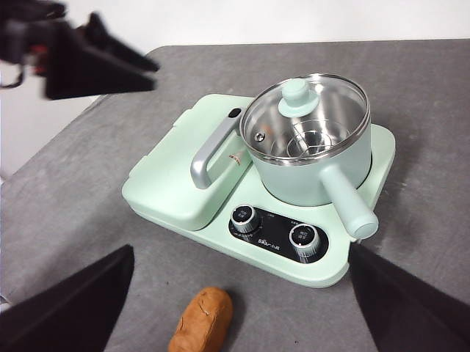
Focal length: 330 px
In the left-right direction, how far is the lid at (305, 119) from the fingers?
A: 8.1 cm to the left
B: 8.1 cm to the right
B
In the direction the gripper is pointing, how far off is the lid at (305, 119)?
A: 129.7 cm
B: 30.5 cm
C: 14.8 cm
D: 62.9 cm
B
